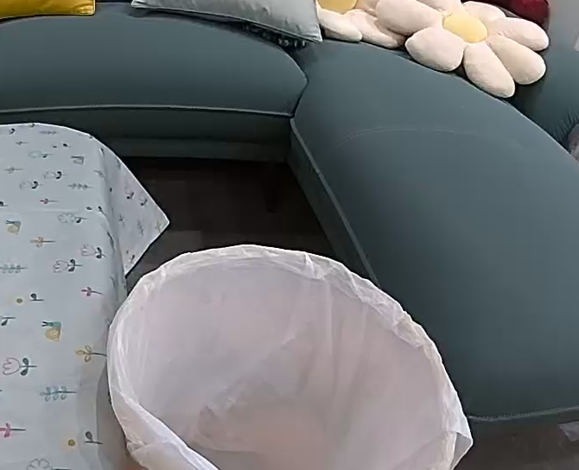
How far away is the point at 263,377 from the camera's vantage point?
496 millimetres

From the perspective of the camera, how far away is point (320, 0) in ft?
4.655

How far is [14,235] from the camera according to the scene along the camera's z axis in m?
0.420

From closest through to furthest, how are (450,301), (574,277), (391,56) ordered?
1. (450,301)
2. (574,277)
3. (391,56)

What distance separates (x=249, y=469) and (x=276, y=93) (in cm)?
78.2

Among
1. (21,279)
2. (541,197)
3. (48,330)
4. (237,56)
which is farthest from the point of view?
(237,56)

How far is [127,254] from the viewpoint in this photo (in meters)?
0.638

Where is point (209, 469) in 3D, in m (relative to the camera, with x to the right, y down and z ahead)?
(-0.040, 0.120, 0.254)

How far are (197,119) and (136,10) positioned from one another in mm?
351

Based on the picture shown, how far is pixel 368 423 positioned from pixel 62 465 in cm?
27.0

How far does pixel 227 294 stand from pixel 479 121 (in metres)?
0.843

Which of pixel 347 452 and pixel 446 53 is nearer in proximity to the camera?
pixel 347 452

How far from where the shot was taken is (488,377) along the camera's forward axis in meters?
0.573

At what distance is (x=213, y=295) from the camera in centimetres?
42.9

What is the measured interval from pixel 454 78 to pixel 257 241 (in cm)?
67.9

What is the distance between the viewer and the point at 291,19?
1152 mm

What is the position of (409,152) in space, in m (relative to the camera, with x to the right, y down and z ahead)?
(0.193, -0.138, 0.850)

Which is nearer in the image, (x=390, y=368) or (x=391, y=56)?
(x=390, y=368)

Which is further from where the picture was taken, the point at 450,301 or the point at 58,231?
the point at 450,301

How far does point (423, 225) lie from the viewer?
0.715 m

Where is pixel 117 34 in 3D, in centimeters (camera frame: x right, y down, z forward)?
(-32.8, -43.0, 101.8)

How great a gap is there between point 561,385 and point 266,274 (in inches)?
17.08

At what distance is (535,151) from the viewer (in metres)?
1.060
